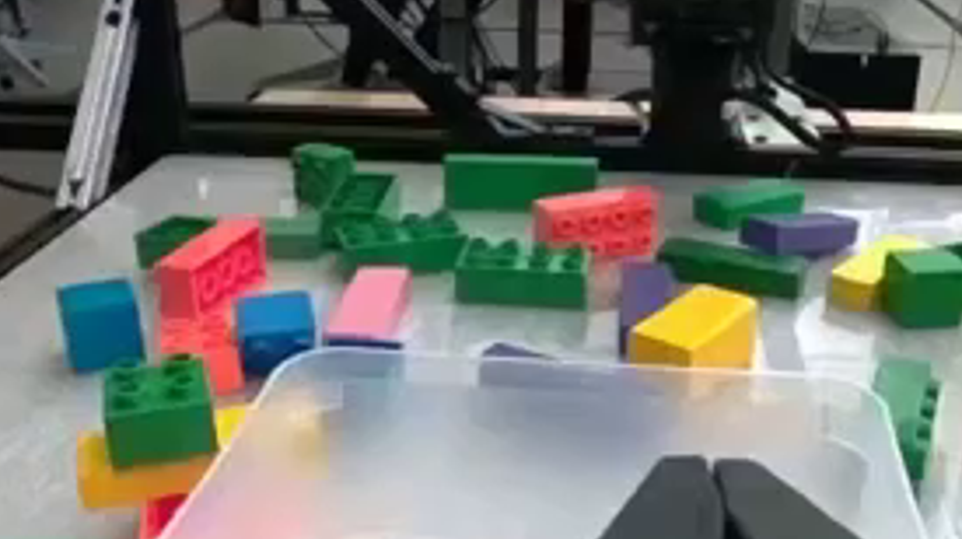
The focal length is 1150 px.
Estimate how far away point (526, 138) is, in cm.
74.4
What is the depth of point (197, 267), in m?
0.52
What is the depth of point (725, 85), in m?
0.73
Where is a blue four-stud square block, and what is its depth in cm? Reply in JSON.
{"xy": [103, 330], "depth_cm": 48.5}
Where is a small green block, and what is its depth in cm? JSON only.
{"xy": [155, 411], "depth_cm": 34.7}
